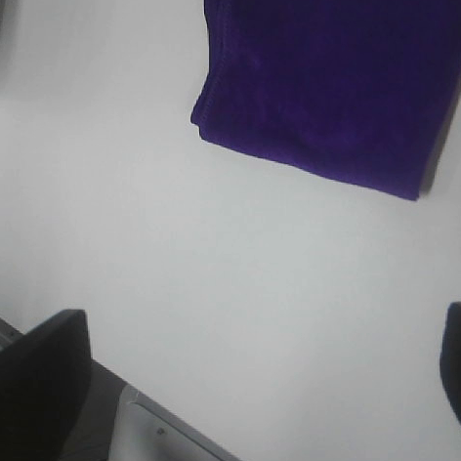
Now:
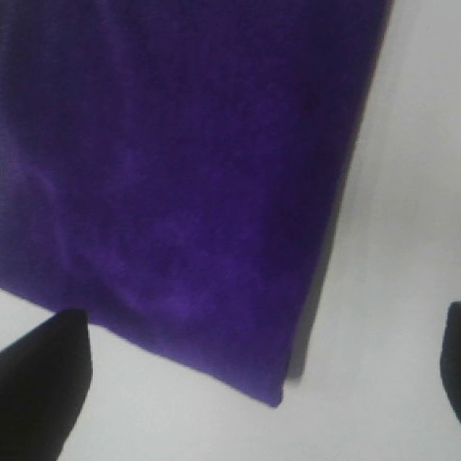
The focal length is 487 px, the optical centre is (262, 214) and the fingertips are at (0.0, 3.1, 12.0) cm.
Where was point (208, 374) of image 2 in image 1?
[364, 186]
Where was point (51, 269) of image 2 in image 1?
[249, 123]
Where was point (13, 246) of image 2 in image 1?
[222, 109]
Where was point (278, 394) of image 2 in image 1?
[416, 194]
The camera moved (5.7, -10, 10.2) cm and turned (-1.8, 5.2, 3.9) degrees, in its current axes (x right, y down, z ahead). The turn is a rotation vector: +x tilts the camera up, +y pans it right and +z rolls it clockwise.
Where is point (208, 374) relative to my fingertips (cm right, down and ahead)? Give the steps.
In image 1: (364, 186)
Lens distortion: small
With the camera's turn undone = (364, 186) rotated by (1.8, -5.2, -3.9) degrees = (316, 166)
Parallax in y = 166 - 374 = -208 px
Pixels from centre = 166 - 214 = -48 px
Depth = (focal length × move down - pixels from centre × move ahead) / parallax = (487 × (-10) - (-48) × 10.2) / (-208) = (-4870 - (-489.6)) / (-208) = -4380.4 / (-208) = 21.1 cm
Right of the camera = (x - centre x) × depth / focal length = (208 - 262) × 21.1 / 487 = -2.3 cm
Down from the camera = (y - centre y) × depth / focal length = (374 - 214) × 21.1 / 487 = 6.9 cm
From the fingertips = (right, down, depth) - fingertips = (-2.3, 6.9, 21.1) - (0.0, 3.1, 12.0) = (-2.3, 3.8, 9.1) cm
Between the fingers? no
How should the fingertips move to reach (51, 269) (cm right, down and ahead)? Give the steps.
In image 1: (249, 123)
Lens distortion: small
With the camera's turn undone = (249, 123) rotated by (1.8, -5.2, -3.9) degrees = (198, 109)
Parallax in y = 109 - 269 = -160 px
Pixels from centre = 109 - 214 = -105 px
Depth = (focal length × move down - pixels from centre × move ahead) / parallax = (487 × (-10) - (-105) × 10.2) / (-160) = (-4870 - (-1071)) / (-160) = -3799 / (-160) = 23.7 cm
Right of the camera = (x - centre x) × depth / focal length = (51 - 262) × 23.7 / 487 = -10.3 cm
Down from the camera = (y - centre y) × depth / focal length = (269 - 214) × 23.7 / 487 = 2.7 cm
From the fingertips = (right, down, depth) - fingertips = (-10.3, 2.7, 23.7) - (0.0, 3.1, 12.0) = (-10.3, -0.4, 11.7) cm
Between the fingers? no
